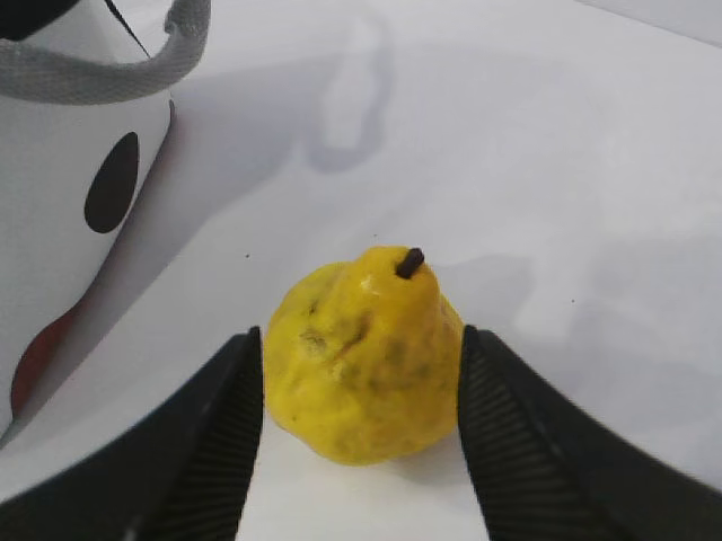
Taking depth into account, point 525,508 and the pear near 363,355 are 7.7 cm apart.
From the lens, point 305,120 is about 34.8 cm away.
Along the camera's viewing axis, point 37,326 is 22.4 cm out.
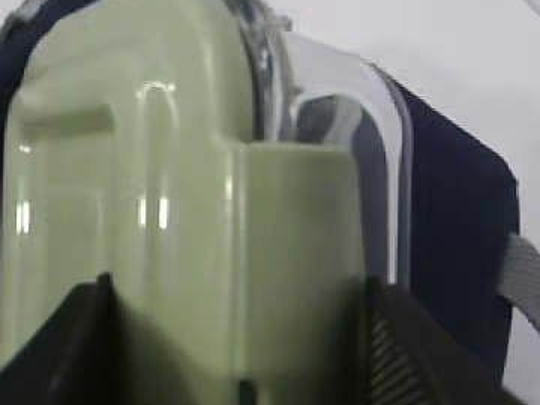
Taking depth into account, point 302,384 and the green lid near 152,230 are 3.0 cm apart.
From the lens, the green lid near 152,230 is about 10.5 cm away.
Along the camera's viewing axis, point 302,384 is 9.9 cm out.
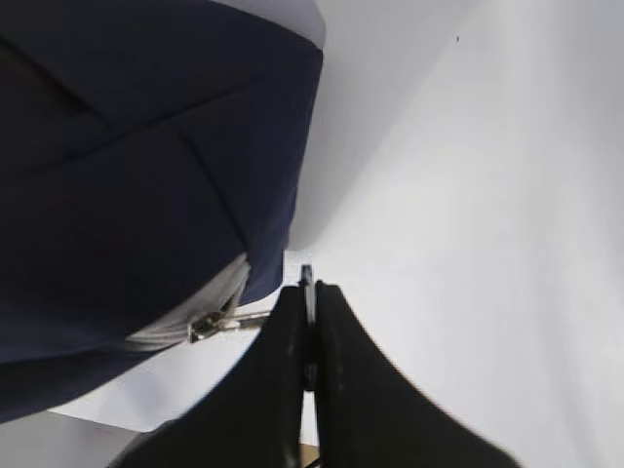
Taking depth into account, point 583,401 and point 332,413 are 22.7 cm apart.
From the lens, point 229,387 is about 7.5 cm away.
Along the camera's viewing axis, point 332,413 is 6.9 cm out.
